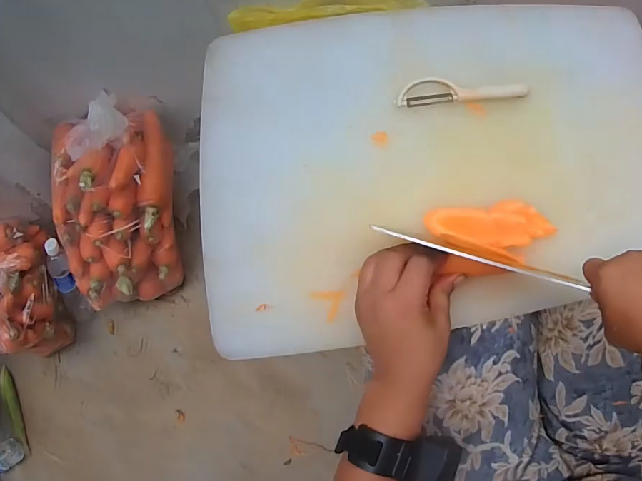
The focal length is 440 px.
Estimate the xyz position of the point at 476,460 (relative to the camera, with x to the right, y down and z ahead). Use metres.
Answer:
(0.130, 0.215, 0.366)

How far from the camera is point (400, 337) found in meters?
0.328

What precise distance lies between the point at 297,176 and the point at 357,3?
336 millimetres

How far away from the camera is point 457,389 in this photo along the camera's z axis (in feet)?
1.272

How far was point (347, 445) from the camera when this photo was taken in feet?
1.116

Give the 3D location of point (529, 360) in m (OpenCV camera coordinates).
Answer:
(0.198, 0.125, 0.391)

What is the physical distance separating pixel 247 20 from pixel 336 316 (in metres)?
0.474

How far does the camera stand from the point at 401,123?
42.7cm

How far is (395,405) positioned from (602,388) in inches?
8.90

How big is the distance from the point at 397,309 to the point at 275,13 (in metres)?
0.509

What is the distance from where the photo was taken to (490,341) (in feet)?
1.254

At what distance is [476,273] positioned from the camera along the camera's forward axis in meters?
0.372

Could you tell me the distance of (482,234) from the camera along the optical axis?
0.383 metres

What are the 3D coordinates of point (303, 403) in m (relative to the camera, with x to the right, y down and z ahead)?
(-0.052, 0.313, 0.818)

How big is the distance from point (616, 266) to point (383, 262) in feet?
0.593

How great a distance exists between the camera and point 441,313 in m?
0.357

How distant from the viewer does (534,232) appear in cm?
38.2

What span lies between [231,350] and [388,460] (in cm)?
17.5
